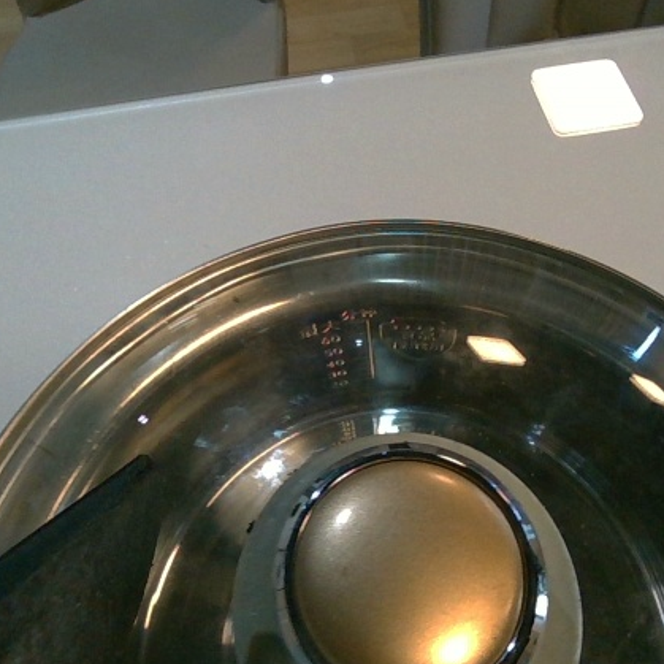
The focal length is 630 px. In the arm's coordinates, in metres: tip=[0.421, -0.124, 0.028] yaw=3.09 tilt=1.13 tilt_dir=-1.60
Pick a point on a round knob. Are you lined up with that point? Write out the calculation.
Round knob: pixel (406, 576)
Spot straight below the gripper: (413, 509)
Gap right in the picture ≈ -0.001 m
Gap up in the picture ≈ -0.011 m
Picture right, in the arm's axes = (cos(yaw), sin(yaw)) = (cos(3.09), sin(3.09)) = (-0.999, 0.052)
Picture up, in the arm's axes = (-sin(yaw), cos(yaw)) = (-0.052, -0.999)
Move = gap right × picture right + gap up × picture up = -0.001 × (-0.999, 0.052) + (-0.011) × (-0.052, -0.999) = (0.002, 0.011) m
Target = tip + move = (0.421, -0.124) + (0.002, 0.011) = (0.423, -0.113) m
Length of the move = √(0.002² + 0.011²) = 0.011 m
Lined up (within 0.02 m)? 0.011 < 0.02, so yes
